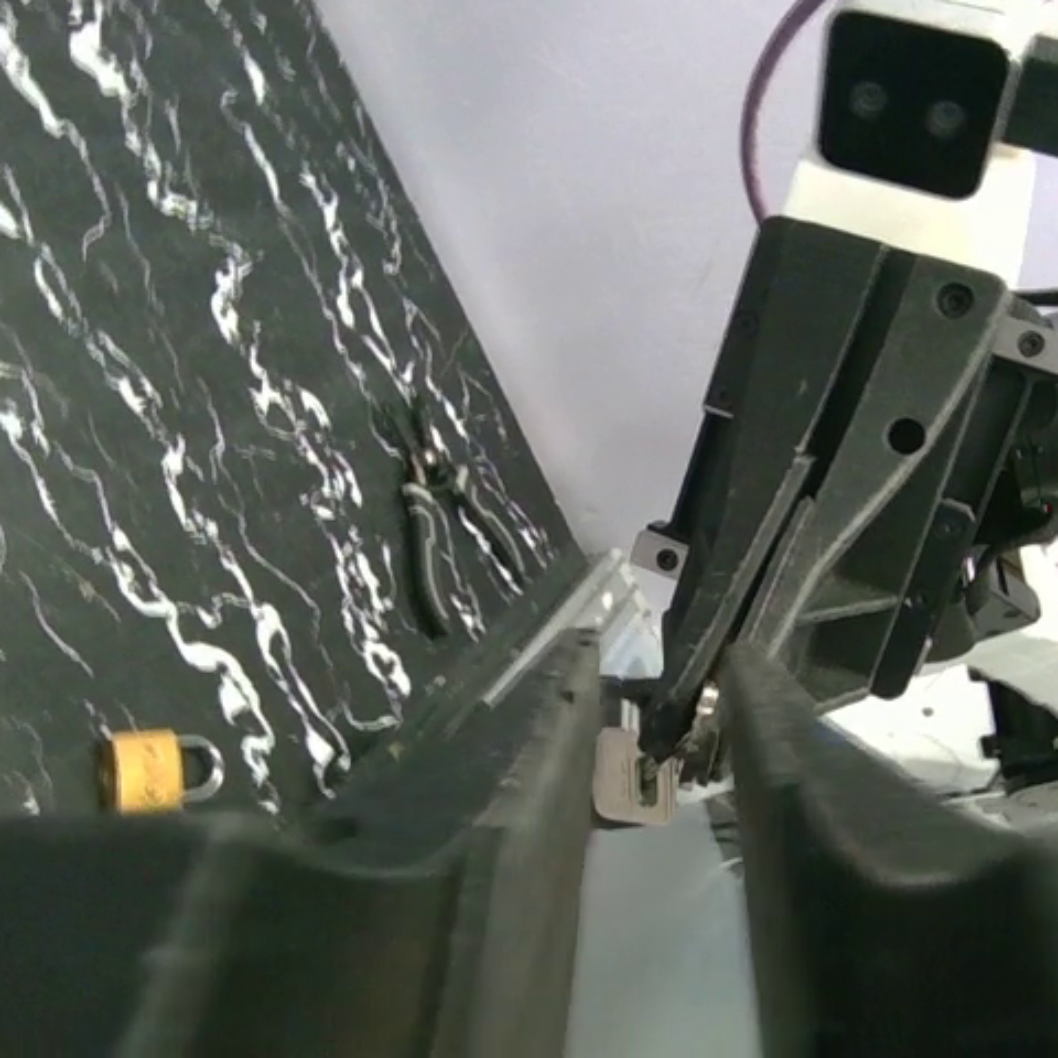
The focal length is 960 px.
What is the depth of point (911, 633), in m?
0.226
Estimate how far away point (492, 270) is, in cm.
80.2
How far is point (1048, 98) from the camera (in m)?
0.203
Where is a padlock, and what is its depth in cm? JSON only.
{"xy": [142, 754], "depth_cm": 43.0}
